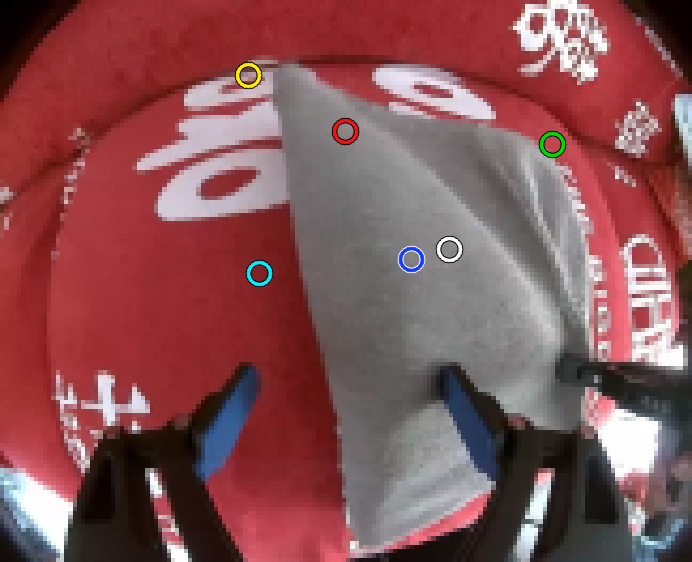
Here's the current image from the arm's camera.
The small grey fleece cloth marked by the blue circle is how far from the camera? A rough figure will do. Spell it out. Thirteen centimetres.
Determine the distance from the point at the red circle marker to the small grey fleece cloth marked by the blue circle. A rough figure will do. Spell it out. Ten centimetres.
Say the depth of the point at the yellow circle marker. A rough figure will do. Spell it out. Twenty-one centimetres.
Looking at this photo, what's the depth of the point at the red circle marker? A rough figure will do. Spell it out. Fifteen centimetres.
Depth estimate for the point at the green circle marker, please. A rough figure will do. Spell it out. Twenty-five centimetres.
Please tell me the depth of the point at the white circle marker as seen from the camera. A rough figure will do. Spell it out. Fourteen centimetres.
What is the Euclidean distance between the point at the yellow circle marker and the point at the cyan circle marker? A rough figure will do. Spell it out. Twenty-five centimetres.
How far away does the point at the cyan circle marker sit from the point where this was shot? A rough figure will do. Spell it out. Seventeen centimetres.
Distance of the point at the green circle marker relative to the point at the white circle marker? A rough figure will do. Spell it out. Thirty-two centimetres.
